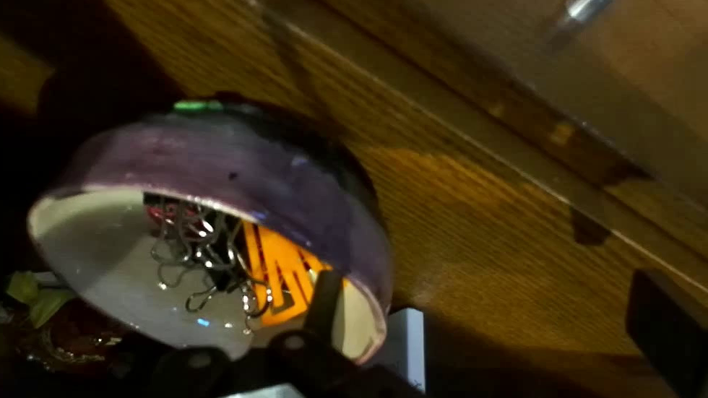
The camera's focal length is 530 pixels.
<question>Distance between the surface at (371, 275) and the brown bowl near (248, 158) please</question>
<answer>5 cm</answer>
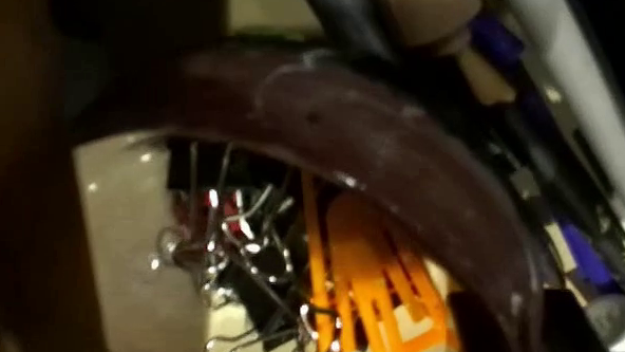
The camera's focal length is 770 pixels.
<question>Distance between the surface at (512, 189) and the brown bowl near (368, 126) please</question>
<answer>4 cm</answer>
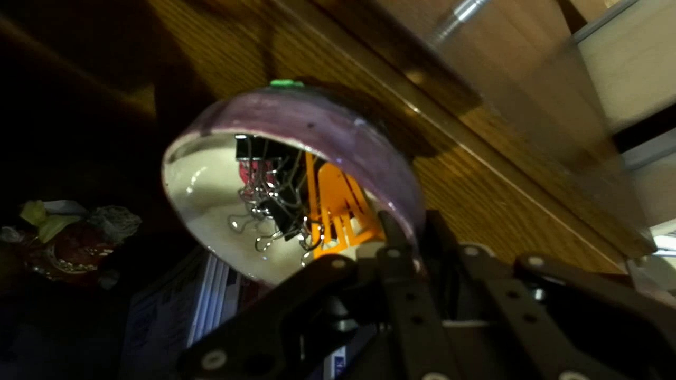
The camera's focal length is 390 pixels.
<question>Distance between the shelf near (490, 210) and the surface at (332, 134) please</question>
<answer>11 cm</answer>
